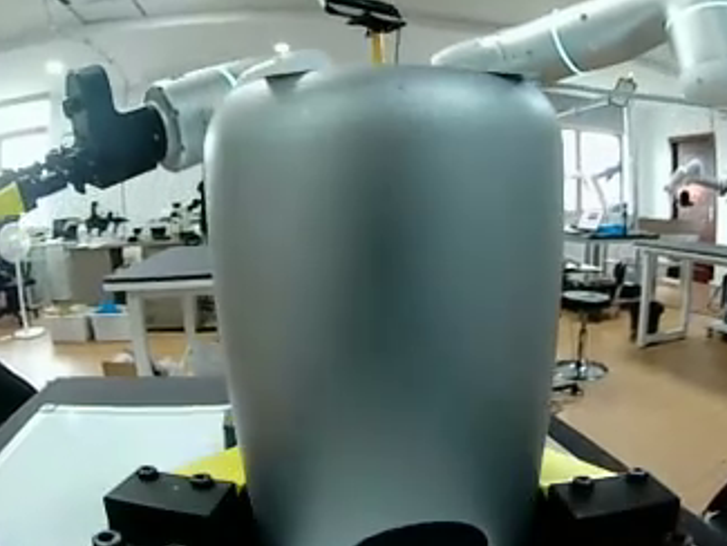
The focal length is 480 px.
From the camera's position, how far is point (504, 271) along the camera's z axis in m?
0.064

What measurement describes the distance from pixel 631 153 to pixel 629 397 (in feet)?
11.612

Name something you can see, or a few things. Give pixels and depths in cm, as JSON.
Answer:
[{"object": "probe", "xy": [381, 421], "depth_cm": 6.5}]

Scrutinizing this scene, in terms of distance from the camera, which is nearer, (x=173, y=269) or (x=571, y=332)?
(x=173, y=269)

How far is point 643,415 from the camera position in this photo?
1.969 meters

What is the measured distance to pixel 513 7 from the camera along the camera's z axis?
3.315 m

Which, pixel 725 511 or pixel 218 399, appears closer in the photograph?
pixel 218 399

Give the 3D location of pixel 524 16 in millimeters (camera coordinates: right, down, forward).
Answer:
(1343, -2206, 3458)

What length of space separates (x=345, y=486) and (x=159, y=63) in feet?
16.812

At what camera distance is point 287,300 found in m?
0.065

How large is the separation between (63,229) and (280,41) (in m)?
2.806

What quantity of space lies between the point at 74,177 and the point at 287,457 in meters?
0.372

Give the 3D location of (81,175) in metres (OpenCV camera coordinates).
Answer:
(-0.242, -0.082, 0.347)

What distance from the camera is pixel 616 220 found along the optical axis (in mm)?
4058

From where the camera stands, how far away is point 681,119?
4.906 m

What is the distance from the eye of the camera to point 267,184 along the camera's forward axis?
0.206ft

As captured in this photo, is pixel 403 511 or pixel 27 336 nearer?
pixel 403 511

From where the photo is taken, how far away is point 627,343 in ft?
10.171
